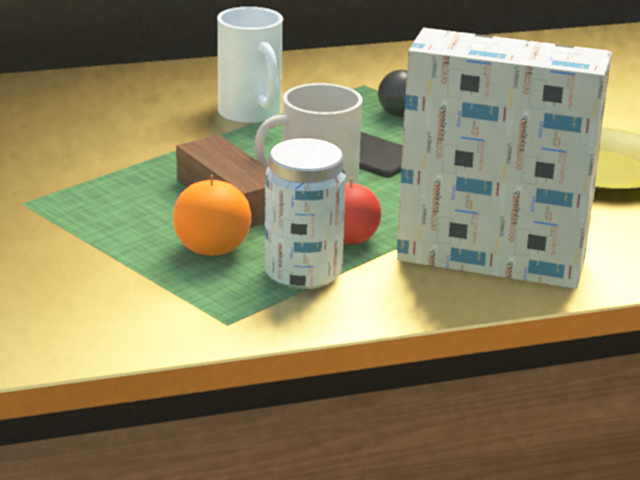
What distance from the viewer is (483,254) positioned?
1.402m

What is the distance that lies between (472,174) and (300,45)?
28.69 inches

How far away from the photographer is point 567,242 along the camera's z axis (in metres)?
1.373

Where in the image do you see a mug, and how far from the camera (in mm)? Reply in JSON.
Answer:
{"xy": [249, 64], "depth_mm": 1677}

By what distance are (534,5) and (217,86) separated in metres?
0.552

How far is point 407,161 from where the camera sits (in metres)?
1.381

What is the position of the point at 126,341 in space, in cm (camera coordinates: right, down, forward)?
(-16.5, 8.7, 129.1)

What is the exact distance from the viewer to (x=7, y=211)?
4.919 ft

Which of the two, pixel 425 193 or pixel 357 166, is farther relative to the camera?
pixel 357 166

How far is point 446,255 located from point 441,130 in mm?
126

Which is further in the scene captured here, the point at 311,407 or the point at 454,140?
the point at 311,407

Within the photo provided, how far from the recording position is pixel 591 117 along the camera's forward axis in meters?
1.313

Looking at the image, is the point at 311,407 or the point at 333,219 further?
the point at 311,407

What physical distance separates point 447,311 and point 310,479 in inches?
33.83

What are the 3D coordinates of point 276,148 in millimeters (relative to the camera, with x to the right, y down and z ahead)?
(-39, -82, 1354)

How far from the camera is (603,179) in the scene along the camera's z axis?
62.74 inches

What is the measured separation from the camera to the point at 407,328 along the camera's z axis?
1323 millimetres

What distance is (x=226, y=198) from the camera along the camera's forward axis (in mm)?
1397
